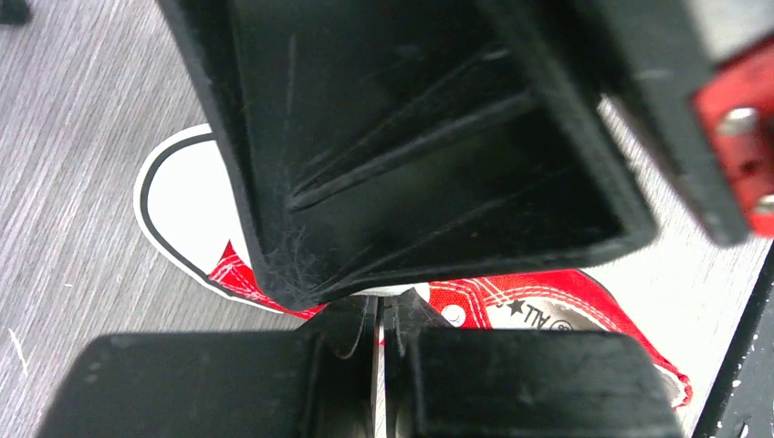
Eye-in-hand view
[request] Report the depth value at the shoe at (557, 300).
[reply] about 16.6cm
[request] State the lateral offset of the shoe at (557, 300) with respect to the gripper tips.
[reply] right 7.5cm
